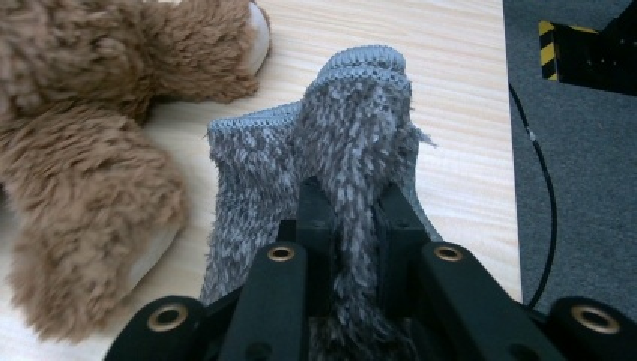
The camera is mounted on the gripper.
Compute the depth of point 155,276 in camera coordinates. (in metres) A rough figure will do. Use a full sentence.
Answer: From the lens, point 155,276 is about 0.18 metres away.
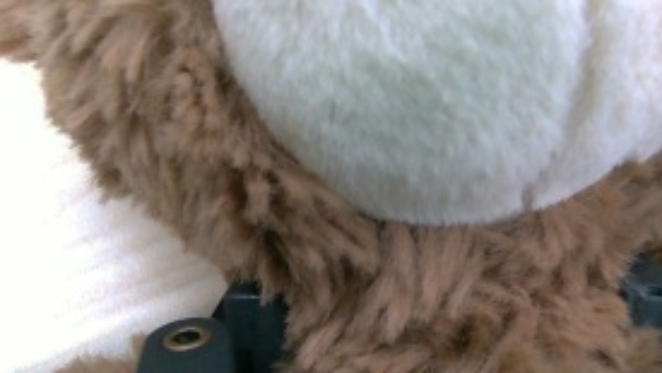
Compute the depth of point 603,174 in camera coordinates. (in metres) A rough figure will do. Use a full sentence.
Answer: From the lens, point 603,174 is about 0.08 metres away.
